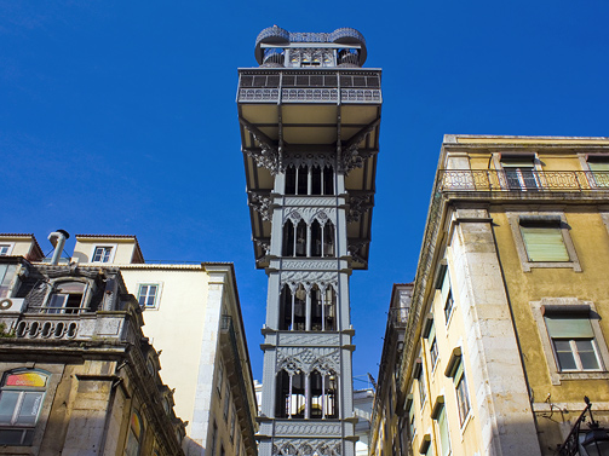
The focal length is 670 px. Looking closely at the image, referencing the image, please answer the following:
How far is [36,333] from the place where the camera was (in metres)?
18.9

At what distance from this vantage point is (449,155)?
79.1 feet

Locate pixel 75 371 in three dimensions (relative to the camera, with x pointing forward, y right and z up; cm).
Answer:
(1827, -622, -391)

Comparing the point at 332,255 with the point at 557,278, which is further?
the point at 332,255

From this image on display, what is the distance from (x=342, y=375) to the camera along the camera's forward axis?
95.9 feet

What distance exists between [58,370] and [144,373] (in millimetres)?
2637

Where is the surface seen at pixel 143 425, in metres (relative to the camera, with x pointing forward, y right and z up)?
(20.90, -5.01, -6.14)

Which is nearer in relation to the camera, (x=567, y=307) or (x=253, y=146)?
(x=567, y=307)

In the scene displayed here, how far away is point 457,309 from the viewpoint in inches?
828

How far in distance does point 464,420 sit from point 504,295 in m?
4.00

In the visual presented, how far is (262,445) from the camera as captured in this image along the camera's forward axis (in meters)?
26.9

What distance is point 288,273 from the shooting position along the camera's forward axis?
3327 cm

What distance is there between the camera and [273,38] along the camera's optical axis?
44221 millimetres

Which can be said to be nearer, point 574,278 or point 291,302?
point 574,278

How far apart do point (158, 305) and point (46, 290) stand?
12.3 meters

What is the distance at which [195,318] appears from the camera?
32.6 metres

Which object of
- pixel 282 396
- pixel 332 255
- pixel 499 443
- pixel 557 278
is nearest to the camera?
pixel 499 443

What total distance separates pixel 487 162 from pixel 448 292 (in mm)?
5030

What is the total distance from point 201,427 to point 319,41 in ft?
89.6

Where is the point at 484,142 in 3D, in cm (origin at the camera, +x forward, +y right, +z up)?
(2463, 661, 315)

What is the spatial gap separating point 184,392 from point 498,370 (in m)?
16.7

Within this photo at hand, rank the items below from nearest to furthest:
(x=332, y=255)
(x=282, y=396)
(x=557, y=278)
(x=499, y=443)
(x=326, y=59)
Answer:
(x=499, y=443)
(x=557, y=278)
(x=282, y=396)
(x=332, y=255)
(x=326, y=59)

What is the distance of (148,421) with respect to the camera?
21477mm
